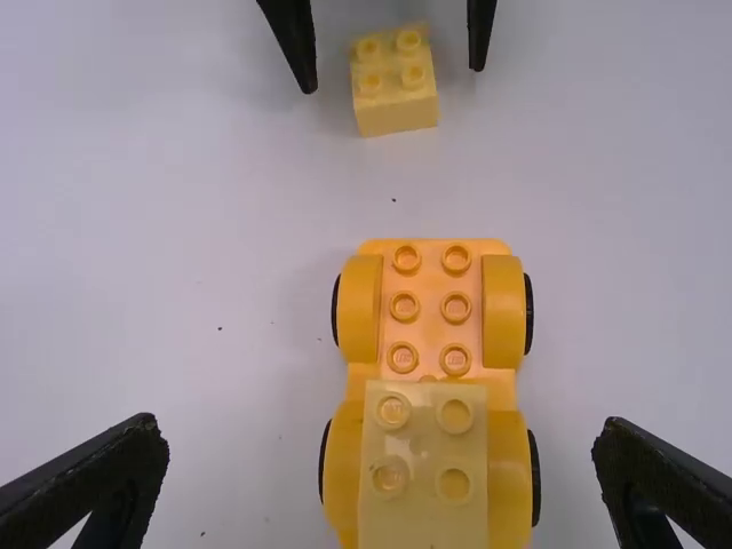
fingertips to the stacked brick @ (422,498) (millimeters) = 27
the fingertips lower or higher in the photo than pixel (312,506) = higher
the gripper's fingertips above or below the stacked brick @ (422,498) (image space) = above
